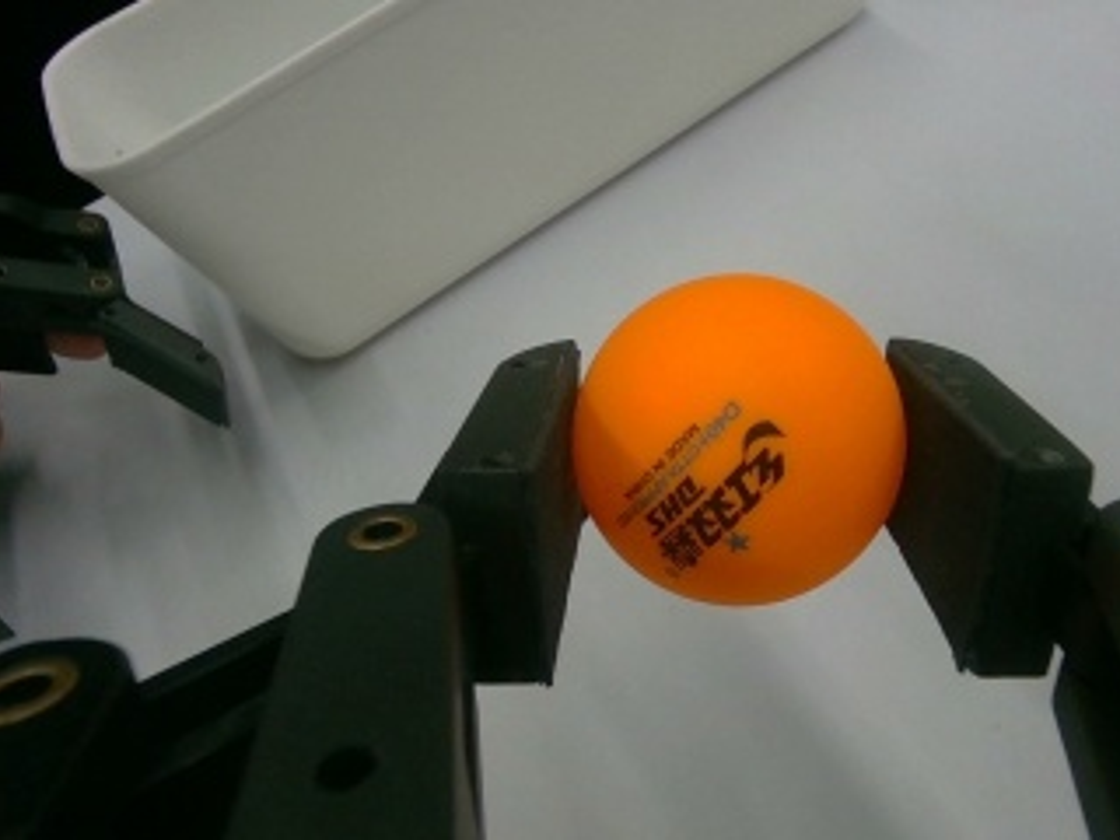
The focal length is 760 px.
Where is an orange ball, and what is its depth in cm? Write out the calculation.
Location: (736, 435)
Edges: (575, 439), (904, 439)
Apparent span = 904 − 575 = 329 px
Actual span ≈ 3.8 cm
Distance = focal length × actual span / apparent span = 760 × 3.8 / 329 = 8.8 cm
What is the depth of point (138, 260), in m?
0.341
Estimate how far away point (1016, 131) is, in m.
0.257
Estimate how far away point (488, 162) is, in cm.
25.1
